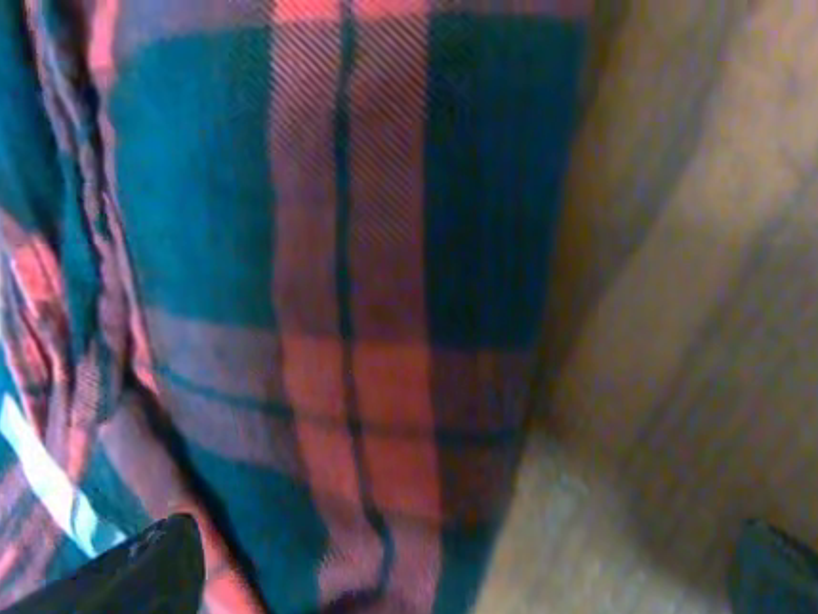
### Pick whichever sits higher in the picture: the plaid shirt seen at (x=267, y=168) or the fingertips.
In the picture, the plaid shirt seen at (x=267, y=168) appears higher than the fingertips.

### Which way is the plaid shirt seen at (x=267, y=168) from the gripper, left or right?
Left, as far as I can tell.

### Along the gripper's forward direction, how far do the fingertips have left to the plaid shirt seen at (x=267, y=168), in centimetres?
Roughly 3.3 centimetres ahead of the tips.

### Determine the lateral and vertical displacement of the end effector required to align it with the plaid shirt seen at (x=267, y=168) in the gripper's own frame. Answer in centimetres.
Shift 3.3 centimetres left and 5.4 centimetres up.

